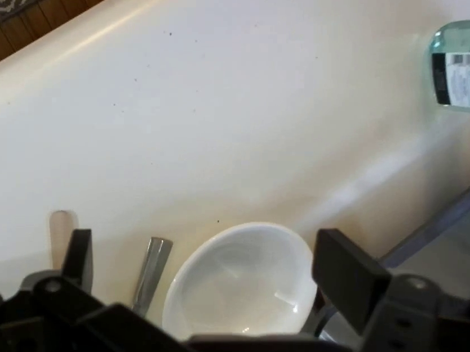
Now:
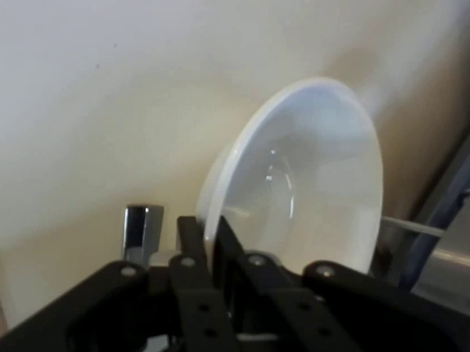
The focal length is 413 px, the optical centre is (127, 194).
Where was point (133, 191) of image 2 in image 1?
[156, 231]
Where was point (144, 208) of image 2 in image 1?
[161, 239]
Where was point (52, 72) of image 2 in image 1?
[125, 164]
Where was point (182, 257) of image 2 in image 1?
on the gripper
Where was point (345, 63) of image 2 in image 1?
[318, 176]
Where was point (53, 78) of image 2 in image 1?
[125, 167]
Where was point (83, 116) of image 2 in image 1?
[137, 187]
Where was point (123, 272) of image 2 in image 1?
on the gripper
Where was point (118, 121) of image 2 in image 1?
[155, 192]
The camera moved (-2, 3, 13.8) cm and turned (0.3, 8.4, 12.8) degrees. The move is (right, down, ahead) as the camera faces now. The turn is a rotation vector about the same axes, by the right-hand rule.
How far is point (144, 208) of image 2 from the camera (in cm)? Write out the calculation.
In image 1: (161, 239)
Lens distortion: small
Corrected for the turn = (161, 239) rotated by (-0.3, -8.4, -12.8) degrees = (110, 239)
Disparity in x = 110 − 144 = -34 px
Pixels from centre = 110 − 127 = -17 px
Depth = (focal length × move right − pixels from centre × move ahead) ÷ disparity = (413 × (-2) − (-17) × 13.8) ÷ (-34) = (-826 − (-234.6)) ÷ (-34) = -591.4 ÷ (-34) = 17.4 cm
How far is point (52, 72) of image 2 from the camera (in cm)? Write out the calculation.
In image 1: (125, 164)
Lens distortion: small
Corrected for the turn = (125, 164) rotated by (-0.3, -8.4, -12.8) degrees = (58, 174)
Disparity in y = 174 − 72 = 102 px
Pixels from centre = 174 − 194 = -20 px
Depth = (focal length × move down − pixels from centre × move ahead) ÷ disparity = (413 × 3 − (-20) × 13.8) ÷ 102 = (1239 − (-276)) ÷ 102 = 1515 ÷ 102 = 14.9 cm
